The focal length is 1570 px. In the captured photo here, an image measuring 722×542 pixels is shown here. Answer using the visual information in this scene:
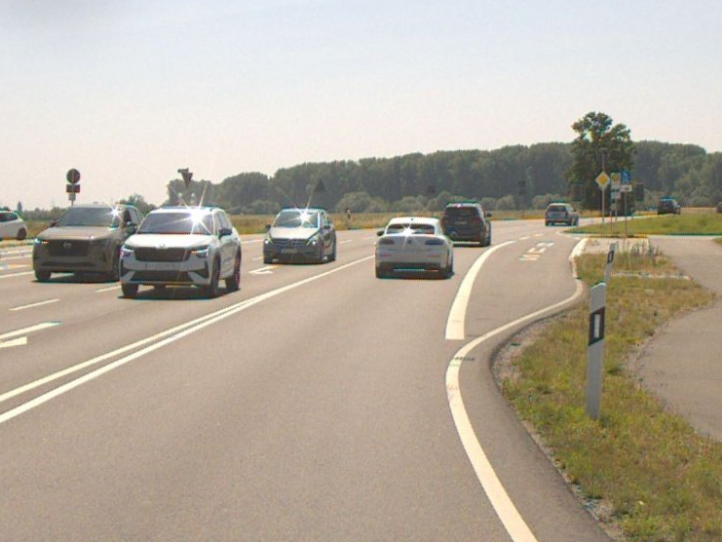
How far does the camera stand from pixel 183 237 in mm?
30500

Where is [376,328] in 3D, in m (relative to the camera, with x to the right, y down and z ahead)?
(0.22, 0.78, 22.63)

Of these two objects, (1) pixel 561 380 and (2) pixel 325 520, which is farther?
(1) pixel 561 380

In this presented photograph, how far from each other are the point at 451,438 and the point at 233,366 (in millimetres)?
5746

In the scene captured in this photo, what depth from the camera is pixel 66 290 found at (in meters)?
32.0

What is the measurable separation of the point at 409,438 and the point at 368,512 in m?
2.95

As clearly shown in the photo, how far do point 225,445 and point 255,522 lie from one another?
2.76 m

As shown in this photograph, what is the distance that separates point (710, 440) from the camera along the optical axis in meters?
12.2

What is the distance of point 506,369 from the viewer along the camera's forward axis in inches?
681

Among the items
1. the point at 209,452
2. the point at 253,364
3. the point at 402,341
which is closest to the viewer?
the point at 209,452

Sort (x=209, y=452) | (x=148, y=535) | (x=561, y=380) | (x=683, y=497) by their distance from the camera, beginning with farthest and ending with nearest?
(x=561, y=380)
(x=209, y=452)
(x=683, y=497)
(x=148, y=535)

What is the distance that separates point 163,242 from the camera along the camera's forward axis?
98.6 feet

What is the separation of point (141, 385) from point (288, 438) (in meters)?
3.74

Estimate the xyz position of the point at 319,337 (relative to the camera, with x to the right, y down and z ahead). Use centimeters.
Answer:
(-55, 83, 2066)

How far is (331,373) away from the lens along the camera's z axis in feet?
52.9

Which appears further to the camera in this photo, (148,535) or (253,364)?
(253,364)

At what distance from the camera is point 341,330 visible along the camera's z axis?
22.0 metres

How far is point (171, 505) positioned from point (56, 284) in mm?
25806

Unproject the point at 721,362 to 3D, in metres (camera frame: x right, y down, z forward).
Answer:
(4.48, 1.08, 19.77)

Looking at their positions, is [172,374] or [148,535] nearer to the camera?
[148,535]

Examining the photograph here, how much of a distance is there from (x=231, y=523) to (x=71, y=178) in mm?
58604

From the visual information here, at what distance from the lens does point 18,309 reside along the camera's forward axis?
85.0 feet

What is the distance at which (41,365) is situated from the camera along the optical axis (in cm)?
1665
